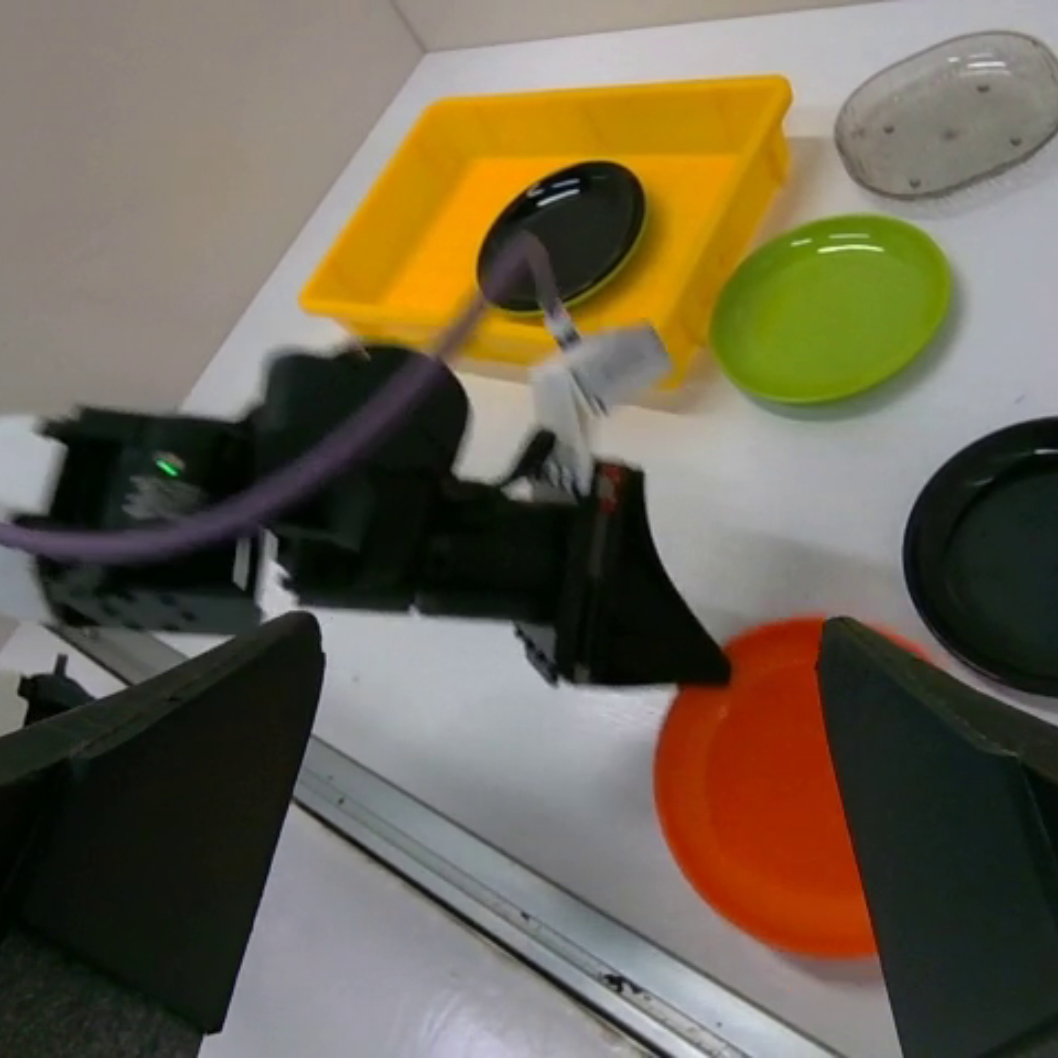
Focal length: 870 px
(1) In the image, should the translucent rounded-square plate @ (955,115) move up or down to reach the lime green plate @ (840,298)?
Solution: down
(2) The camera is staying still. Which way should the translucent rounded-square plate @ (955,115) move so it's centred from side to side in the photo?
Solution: left
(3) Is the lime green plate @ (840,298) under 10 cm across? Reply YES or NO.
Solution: NO.
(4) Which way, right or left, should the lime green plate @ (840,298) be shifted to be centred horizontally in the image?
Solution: left
